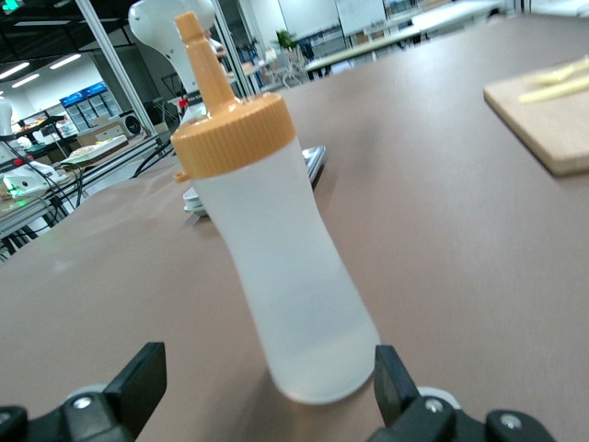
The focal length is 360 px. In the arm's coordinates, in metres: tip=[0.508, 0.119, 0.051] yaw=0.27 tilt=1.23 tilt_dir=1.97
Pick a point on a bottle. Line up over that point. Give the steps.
Bottle: pixel (240, 157)
Going straight down, the gripper lands at: (312, 422)
Error right in the picture ≈ 0.021 m (measured in the arm's xy plane; from this camera angle, the point appears left of the landing spot)
Error up in the picture ≈ 0.015 m
Picture right, in the arm's axes = (cos(yaw), sin(yaw)) = (cos(0.27), sin(0.27)) = (0.964, 0.267)
Picture up, in the arm's axes = (-sin(yaw), cos(yaw)) = (-0.267, 0.964)
Move = error right × picture right + error up × picture up = 0.021 × (0.964, 0.267) + 0.015 × (-0.267, 0.964) = (0.016, 0.020) m
Goal = tip + move = (0.508, 0.119) + (0.016, 0.020) = (0.524, 0.139) m
Distance to move = √(0.016² + 0.020²) = 0.026 m
Lined up before moving (within 0.02 m)? 0.026 ≥ 0.02, so no
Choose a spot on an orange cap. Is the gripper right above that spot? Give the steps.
Orange cap: pixel (242, 133)
Going straight down, the gripper lands at: (312, 422)
Error right in the picture ≈ 0.025 m (measured in the arm's xy plane; from this camera angle, the point appears left of the landing spot)
Error up in the picture ≈ 0.016 m
Picture right, in the arm's axes = (cos(yaw), sin(yaw)) = (cos(0.27), sin(0.27)) = (0.964, 0.267)
Picture up, in the arm's axes = (-sin(yaw), cos(yaw)) = (-0.267, 0.964)
Move = error right × picture right + error up × picture up = 0.025 × (0.964, 0.267) + 0.016 × (-0.267, 0.964) = (0.020, 0.022) m
Goal = tip + move = (0.508, 0.119) + (0.020, 0.022) = (0.528, 0.141) m
Distance to move = √(0.020² + 0.022²) = 0.030 m
Lined up (within 0.02 m)? 0.030 ≥ 0.02, so no
